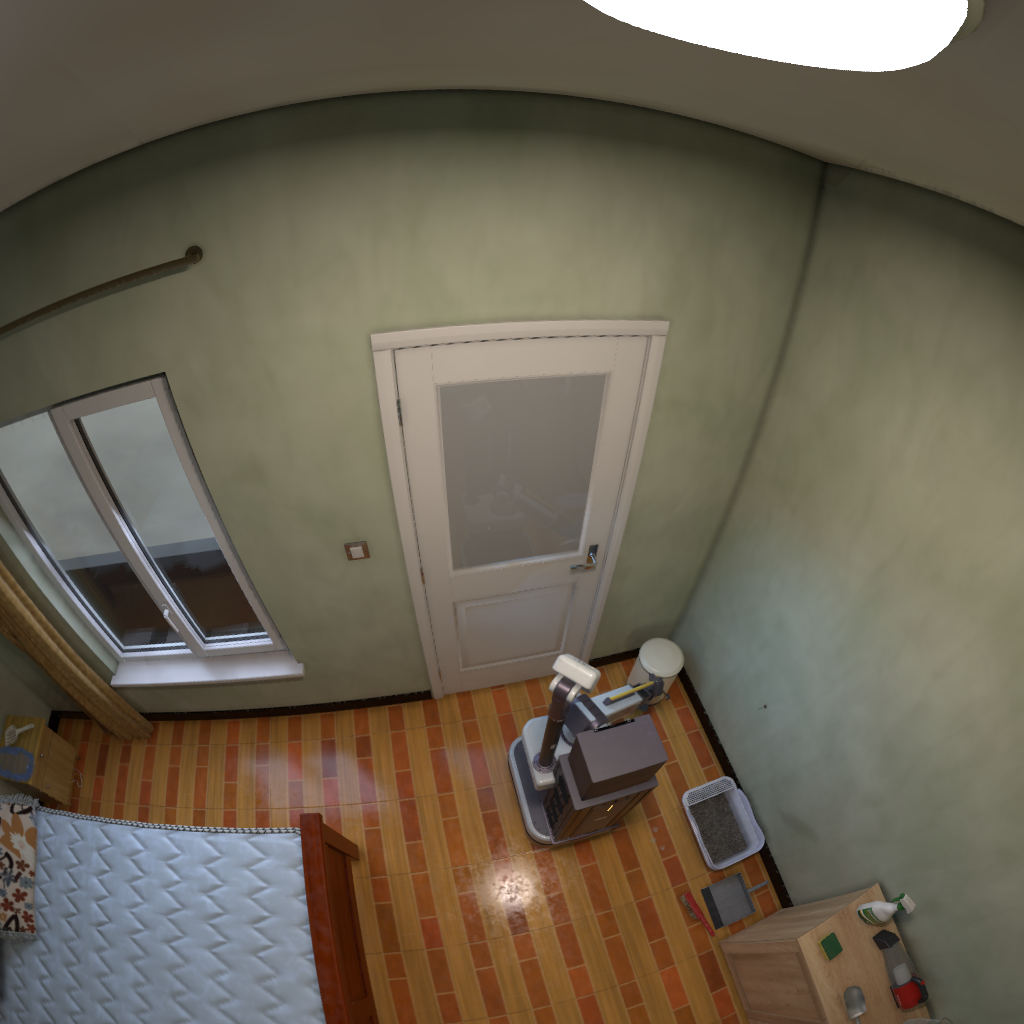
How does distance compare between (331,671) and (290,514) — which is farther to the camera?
(331,671)

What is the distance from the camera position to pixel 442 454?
154.7 centimetres

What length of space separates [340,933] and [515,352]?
219.2 cm

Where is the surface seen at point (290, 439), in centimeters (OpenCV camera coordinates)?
(-67.8, -22.2, 135.5)

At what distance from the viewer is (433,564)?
185.6cm

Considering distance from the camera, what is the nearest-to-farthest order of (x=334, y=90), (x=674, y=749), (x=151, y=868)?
(x=334, y=90)
(x=151, y=868)
(x=674, y=749)

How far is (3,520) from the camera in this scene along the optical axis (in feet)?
3.943

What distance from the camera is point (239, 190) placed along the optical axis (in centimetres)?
85.6

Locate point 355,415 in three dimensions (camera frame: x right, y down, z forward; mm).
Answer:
(-467, -288, 1363)

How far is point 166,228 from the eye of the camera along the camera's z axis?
2.779 ft

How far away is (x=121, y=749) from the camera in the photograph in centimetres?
201.4

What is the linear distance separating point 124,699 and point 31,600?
91.8cm

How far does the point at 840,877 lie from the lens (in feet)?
4.112

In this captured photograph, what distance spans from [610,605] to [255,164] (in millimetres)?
2285

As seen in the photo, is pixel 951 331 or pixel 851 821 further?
pixel 851 821

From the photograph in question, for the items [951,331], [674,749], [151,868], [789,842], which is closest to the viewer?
[951,331]

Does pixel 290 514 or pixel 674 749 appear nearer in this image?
pixel 290 514

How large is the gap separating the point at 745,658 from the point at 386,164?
2.356 meters

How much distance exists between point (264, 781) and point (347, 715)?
627 mm

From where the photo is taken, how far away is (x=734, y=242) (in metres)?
1.233

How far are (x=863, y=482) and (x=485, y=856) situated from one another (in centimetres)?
225.0

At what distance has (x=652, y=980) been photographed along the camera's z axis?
1.379 metres

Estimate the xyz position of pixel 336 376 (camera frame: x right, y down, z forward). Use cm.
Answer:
(-49.8, -38.5, 126.6)
